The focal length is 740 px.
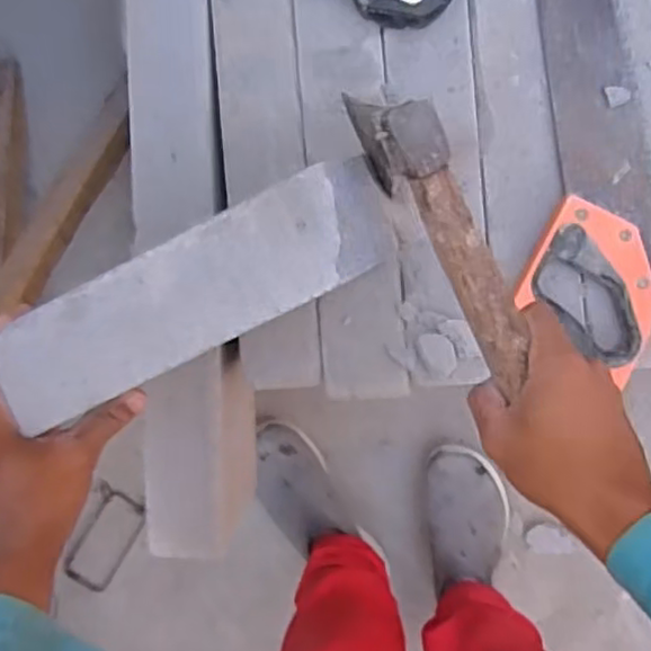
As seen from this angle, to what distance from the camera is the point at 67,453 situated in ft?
1.53

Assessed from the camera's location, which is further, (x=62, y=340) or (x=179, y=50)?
(x=179, y=50)

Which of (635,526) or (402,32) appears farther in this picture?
(402,32)

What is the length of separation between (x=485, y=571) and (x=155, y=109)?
2.387ft

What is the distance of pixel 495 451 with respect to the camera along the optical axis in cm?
44.4

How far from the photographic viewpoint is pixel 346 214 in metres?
0.46

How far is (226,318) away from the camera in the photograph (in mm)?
453

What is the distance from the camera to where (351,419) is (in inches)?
41.84

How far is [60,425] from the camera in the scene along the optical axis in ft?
1.56

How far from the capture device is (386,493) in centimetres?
109.0

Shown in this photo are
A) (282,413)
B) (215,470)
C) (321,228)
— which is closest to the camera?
(321,228)

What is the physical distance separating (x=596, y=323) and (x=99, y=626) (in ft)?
2.81

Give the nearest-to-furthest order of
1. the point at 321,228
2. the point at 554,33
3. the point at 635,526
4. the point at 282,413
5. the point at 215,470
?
the point at 635,526
the point at 321,228
the point at 554,33
the point at 215,470
the point at 282,413

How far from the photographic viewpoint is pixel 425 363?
65.0 centimetres

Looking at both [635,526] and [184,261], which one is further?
[184,261]

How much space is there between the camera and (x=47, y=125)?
1.04 m

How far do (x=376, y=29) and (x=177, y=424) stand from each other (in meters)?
0.39

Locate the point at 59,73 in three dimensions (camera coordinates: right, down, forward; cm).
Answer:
(-39.1, -36.9, 102.9)

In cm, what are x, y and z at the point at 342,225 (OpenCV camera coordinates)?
(1.1, -6.2, 45.4)

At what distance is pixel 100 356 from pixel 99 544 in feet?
2.37

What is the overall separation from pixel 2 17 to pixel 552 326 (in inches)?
36.14

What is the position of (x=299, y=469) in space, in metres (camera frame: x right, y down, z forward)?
(-0.038, 0.194, 1.032)

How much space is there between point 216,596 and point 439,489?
1.233 feet
